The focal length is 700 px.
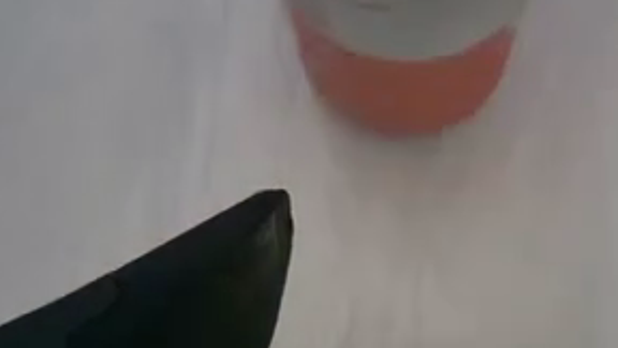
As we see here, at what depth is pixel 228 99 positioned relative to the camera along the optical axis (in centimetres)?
22.7

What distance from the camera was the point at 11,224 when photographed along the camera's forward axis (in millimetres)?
223

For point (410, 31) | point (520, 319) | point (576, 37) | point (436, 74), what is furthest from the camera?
point (576, 37)

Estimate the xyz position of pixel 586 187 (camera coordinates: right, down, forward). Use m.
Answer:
(0.085, 0.005, 0.205)

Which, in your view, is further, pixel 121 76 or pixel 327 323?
pixel 121 76

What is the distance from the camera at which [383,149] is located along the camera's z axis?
21.7cm

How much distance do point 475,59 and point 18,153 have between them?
146mm

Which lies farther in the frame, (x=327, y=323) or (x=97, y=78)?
(x=97, y=78)

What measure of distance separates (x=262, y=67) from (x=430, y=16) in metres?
0.097

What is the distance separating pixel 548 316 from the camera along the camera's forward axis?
19.6 centimetres

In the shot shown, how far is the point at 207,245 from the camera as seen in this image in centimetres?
8.9

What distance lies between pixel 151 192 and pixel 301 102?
53mm

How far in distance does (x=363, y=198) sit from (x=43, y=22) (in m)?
0.124

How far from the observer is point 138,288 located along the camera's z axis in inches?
3.05

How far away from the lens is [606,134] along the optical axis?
20.9 centimetres

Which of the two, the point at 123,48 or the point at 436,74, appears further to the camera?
the point at 123,48

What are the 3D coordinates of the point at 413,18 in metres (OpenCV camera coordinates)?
(0.022, -0.033, 0.142)

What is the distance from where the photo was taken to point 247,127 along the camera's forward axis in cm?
22.4

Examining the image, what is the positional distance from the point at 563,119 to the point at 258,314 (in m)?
0.149

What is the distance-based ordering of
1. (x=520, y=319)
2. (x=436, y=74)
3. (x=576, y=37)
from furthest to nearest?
(x=576, y=37) > (x=520, y=319) > (x=436, y=74)

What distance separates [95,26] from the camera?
9.48 inches

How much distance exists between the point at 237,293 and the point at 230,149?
0.135 metres

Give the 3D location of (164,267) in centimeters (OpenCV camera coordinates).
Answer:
(-1.6, 1.0, 8.3)
